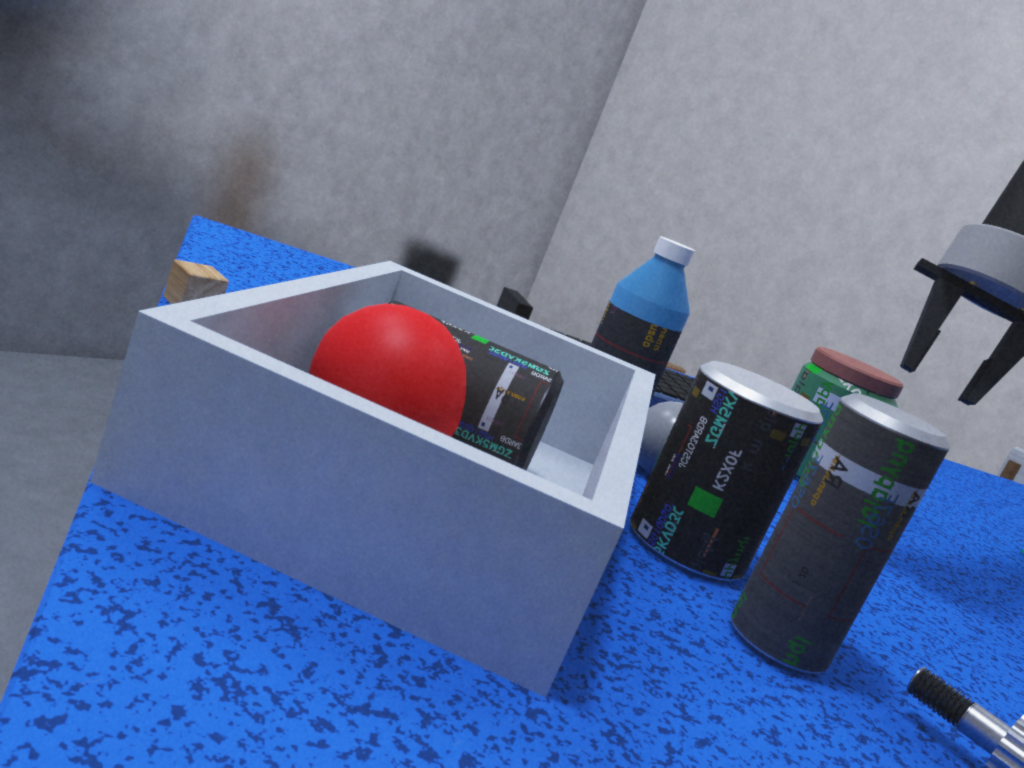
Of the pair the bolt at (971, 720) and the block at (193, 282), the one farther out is the block.
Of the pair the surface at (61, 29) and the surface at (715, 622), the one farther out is the surface at (61, 29).
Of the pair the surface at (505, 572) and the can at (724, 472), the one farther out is the can at (724, 472).
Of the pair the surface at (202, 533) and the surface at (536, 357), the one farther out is the surface at (536, 357).
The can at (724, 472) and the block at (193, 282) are 36 cm apart.
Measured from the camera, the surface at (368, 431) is 34 cm away.
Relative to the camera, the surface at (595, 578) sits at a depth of 33 cm.
